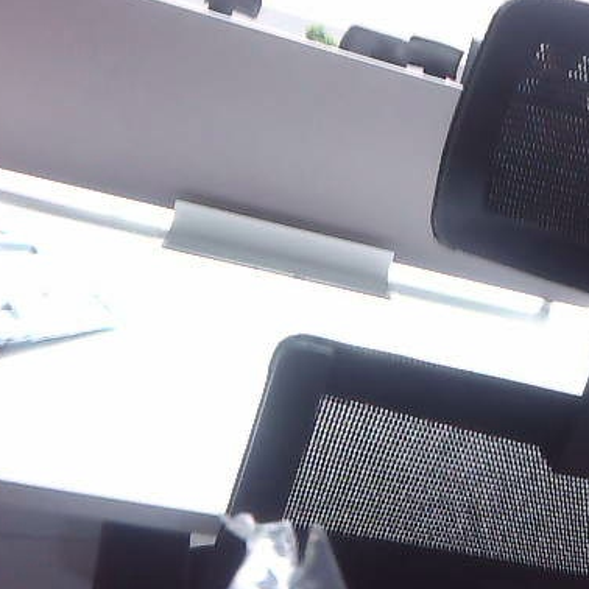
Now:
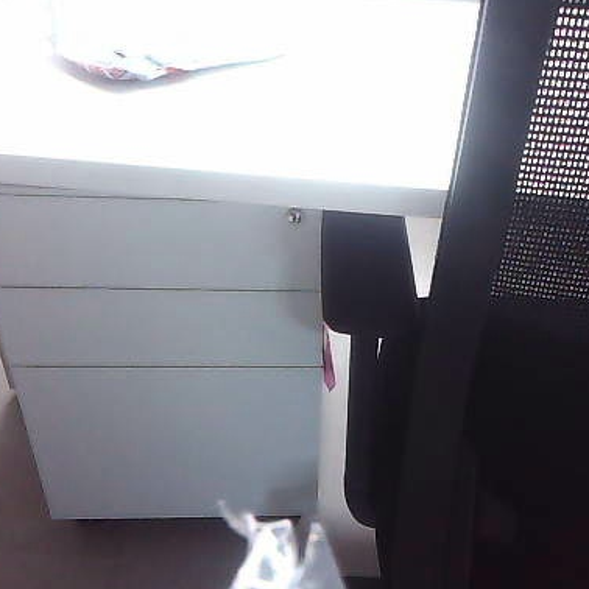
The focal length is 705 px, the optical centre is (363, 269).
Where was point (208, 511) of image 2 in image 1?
out of view
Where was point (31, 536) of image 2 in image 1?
out of view
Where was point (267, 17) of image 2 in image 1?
[95, 279]
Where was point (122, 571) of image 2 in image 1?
out of view
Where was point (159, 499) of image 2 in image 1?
out of view
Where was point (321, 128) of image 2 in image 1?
[122, 430]
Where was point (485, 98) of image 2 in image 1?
[251, 495]
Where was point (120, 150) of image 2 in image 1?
out of view
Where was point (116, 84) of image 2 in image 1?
out of view
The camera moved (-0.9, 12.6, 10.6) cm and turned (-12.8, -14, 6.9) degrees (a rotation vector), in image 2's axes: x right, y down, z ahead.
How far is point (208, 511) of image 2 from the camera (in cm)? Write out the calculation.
In image 1: out of view, so can't triangulate
Depth by eye ≈ 114.1 cm
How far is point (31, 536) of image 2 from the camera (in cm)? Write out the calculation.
In image 1: out of view, so can't triangulate
Depth by eye ≈ 112.9 cm
